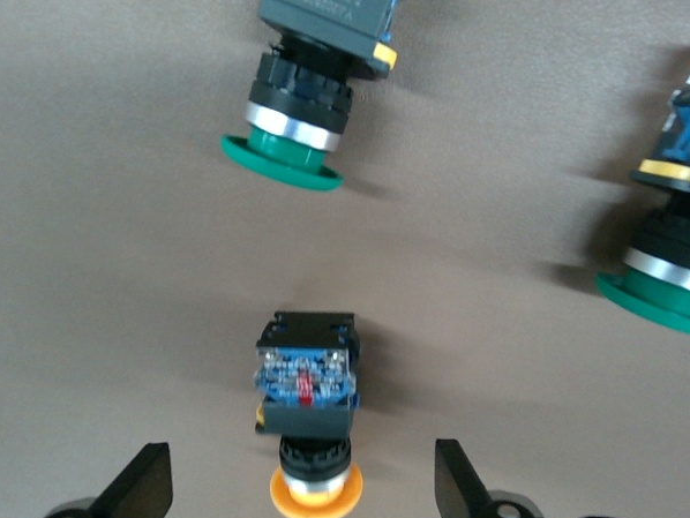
Check whether the yellow-capped button at column 306, row 387 sits less than 4 cm away from the jaw tips.
A) No
B) Yes
Answer:
B
